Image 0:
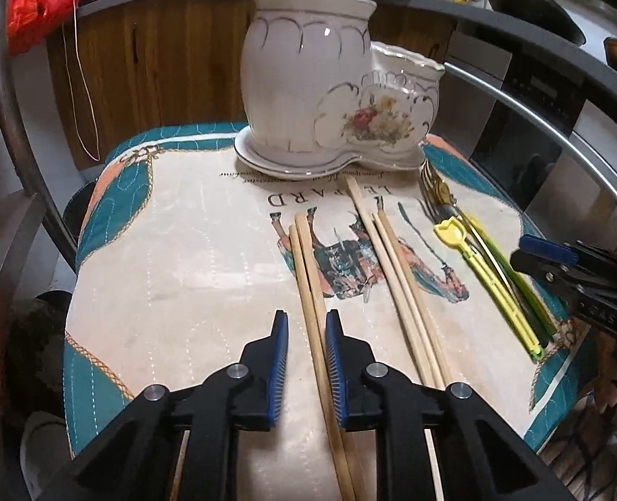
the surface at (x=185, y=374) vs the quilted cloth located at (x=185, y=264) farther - the quilted cloth located at (x=185, y=264)
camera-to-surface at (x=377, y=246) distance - 17cm
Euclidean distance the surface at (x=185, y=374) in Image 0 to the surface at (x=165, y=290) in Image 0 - 5cm
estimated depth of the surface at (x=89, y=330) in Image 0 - 11cm
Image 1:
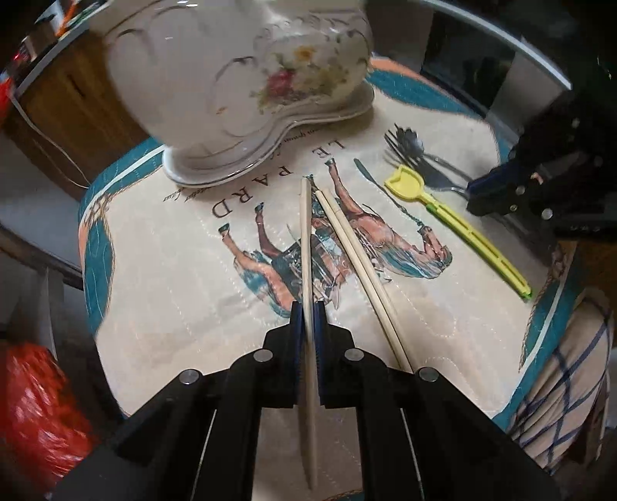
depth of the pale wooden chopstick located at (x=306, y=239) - 14cm
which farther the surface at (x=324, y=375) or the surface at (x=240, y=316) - the surface at (x=240, y=316)
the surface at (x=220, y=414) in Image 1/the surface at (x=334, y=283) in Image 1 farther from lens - the surface at (x=334, y=283) in Image 1
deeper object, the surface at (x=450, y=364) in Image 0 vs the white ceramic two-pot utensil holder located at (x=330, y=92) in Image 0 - the white ceramic two-pot utensil holder located at (x=330, y=92) in Image 0
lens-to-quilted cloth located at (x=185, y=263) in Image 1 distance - 14cm
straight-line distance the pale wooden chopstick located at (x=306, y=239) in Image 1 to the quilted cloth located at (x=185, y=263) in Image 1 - 8cm
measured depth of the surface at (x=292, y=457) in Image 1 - 9cm
